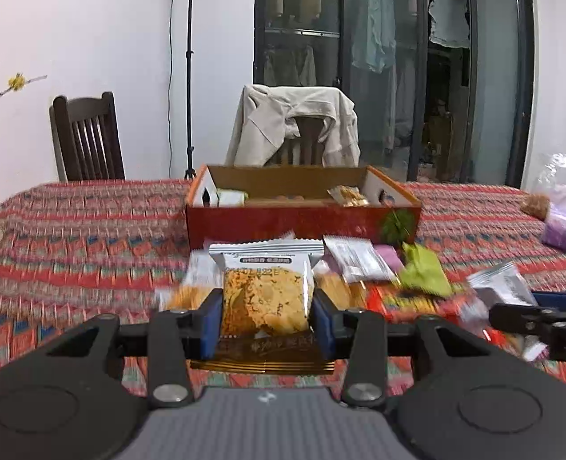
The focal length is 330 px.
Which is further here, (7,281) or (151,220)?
(151,220)

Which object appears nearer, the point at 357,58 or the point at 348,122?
the point at 348,122

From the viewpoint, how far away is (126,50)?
1.154 metres

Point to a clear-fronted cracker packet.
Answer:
[265, 297]

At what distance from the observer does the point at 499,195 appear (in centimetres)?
75.1

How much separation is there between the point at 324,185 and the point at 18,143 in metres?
0.727

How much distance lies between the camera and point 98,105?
970mm

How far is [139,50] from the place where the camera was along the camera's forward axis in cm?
128.2

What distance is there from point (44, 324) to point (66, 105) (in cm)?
72.5

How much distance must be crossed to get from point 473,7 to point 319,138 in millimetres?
1875

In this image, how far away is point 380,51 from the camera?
2.279 m

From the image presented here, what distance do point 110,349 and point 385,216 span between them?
0.416 metres

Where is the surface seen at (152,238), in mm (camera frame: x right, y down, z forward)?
(-190, 14, 461)

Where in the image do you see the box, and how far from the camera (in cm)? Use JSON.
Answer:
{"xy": [298, 217], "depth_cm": 43.3}

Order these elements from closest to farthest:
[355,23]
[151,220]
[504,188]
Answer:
[151,220] < [504,188] < [355,23]

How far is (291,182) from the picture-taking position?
0.639 metres

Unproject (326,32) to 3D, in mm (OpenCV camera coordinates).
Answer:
(299, -1293, 1902)

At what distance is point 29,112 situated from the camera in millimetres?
615

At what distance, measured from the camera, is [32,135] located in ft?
2.119
